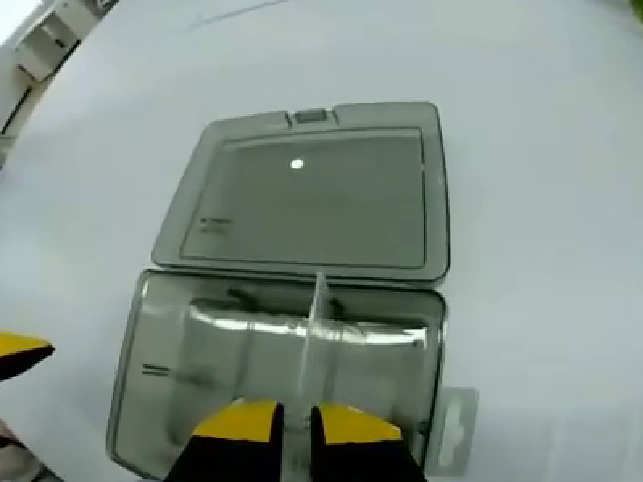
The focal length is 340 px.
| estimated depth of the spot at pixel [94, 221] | 28.3cm. |
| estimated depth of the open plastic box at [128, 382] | 15.7cm. |
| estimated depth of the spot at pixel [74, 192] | 31.7cm. |
